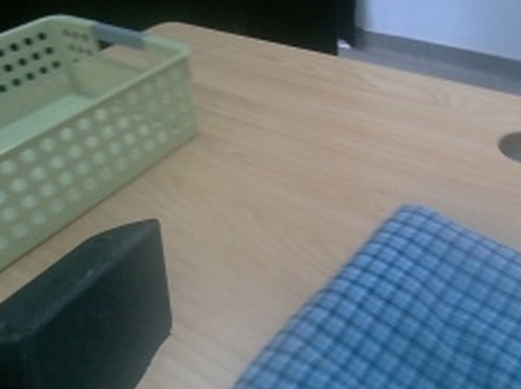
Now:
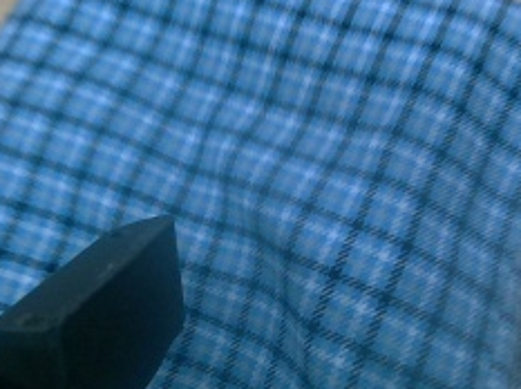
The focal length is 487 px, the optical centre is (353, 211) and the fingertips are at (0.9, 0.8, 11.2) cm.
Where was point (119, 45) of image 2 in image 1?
[422, 265]
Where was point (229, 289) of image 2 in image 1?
[458, 377]
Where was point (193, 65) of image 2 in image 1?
[451, 281]
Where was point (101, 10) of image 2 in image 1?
[416, 249]
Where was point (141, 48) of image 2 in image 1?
[431, 268]
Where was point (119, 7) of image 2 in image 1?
[424, 249]
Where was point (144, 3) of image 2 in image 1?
[434, 250]
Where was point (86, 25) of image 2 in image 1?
[409, 254]
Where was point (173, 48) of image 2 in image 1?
[443, 271]
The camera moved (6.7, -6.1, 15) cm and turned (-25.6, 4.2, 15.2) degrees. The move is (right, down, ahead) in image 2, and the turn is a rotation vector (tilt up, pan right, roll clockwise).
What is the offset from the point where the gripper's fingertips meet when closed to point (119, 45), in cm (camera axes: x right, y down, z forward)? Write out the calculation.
Match in image 1: (422, 265)
Lens distortion: small
Without the rotation = (422, 265) rotated by (25.6, -4.2, -15.2) degrees = (371, 27)
Disparity in x = 371 - 119 = 252 px
Pixels from centre = 371 - 353 = 18 px
Depth = (focal length × move right - pixels from centre × move ahead) / disparity = (487 × 6.7 - 18 × 15) / 252 = (3262.9 - 270) / 252 = 2992.9 / 252 = 11.9 cm
Right of the camera = (x - centre x) × depth / focal length = (119 - 353) × 11.9 / 487 = -5.7 cm
Down from the camera = (y - centre y) × depth / focal length = (45 - 211) × 11.9 / 487 = -4.1 cm
Offset = (right, down, depth) - fingertips = (-5.7, -4.1, 11.9) - (0.9, 0.8, 11.2) = (-6.6, -4.9, 0.7) cm
Would closing now pinch that exact spot? no
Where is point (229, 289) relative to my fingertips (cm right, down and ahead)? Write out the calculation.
Match in image 1: (458, 377)
Lens distortion: small
Without the rotation = (458, 377) rotated by (25.6, -4.2, -15.2) degrees = (427, 128)
Disparity in x = 427 - 229 = 198 px
Pixels from centre = 427 - 353 = 74 px
Depth = (focal length × move right - pixels from centre × move ahead) / disparity = (487 × 6.7 - 74 × 15) / 198 = (3262.9 - 1110) / 198 = 2152.9 / 198 = 10.9 cm
Right of the camera = (x - centre x) × depth / focal length = (229 - 353) × 10.9 / 487 = -2.8 cm
Down from the camera = (y - centre y) × depth / focal length = (289 - 211) × 10.9 / 487 = 1.7 cm
Offset = (right, down, depth) - fingertips = (-2.8, 1.7, 10.9) - (0.9, 0.8, 11.2) = (-3.7, 0.9, -0.3) cm
Would closing now pinch that exact spot? maybe
